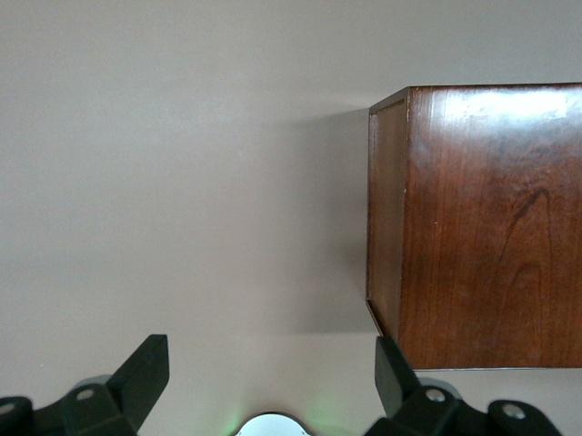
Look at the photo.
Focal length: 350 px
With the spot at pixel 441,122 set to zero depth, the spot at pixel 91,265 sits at 10.1 in.
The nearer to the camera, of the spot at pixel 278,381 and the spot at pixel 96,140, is the spot at pixel 96,140.
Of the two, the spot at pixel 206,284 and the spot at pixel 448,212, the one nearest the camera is the spot at pixel 448,212.
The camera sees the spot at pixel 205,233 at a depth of 24.6 in.
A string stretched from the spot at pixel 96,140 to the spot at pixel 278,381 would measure 21.7 in.
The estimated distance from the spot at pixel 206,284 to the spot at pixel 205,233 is 3.8 in.
